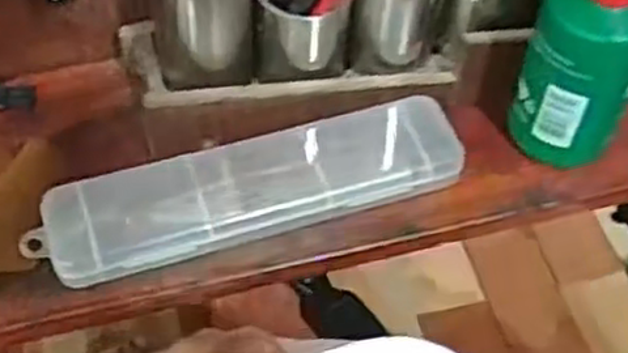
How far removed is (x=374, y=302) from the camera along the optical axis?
468 millimetres

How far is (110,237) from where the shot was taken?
32.9 cm

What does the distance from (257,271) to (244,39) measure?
0.088 m

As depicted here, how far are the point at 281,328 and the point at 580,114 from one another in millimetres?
191

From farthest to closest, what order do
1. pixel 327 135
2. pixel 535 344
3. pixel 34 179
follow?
pixel 535 344 → pixel 327 135 → pixel 34 179

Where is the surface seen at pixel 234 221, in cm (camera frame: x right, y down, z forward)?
(-2.9, 1.7, 33.8)

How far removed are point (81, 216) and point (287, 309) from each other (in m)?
0.155

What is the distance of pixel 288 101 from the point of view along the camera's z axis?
1.184ft

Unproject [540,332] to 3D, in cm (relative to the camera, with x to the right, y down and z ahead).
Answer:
(11.2, 7.7, 45.9)

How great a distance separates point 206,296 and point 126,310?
0.030 meters

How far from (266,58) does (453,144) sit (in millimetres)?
81

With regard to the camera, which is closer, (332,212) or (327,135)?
(332,212)

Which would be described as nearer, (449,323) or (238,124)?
(238,124)

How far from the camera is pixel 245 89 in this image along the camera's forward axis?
35.4 cm

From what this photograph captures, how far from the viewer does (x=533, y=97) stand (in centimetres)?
35.2

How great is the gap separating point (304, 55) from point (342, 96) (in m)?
0.023

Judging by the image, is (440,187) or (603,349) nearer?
(440,187)

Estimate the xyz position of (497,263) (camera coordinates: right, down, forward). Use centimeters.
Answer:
(9.5, 4.5, 48.0)

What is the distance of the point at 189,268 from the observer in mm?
338

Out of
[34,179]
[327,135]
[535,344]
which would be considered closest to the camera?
[34,179]

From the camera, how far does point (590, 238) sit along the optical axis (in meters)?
0.495

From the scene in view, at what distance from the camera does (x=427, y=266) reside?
0.479m

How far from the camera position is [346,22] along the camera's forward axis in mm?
354
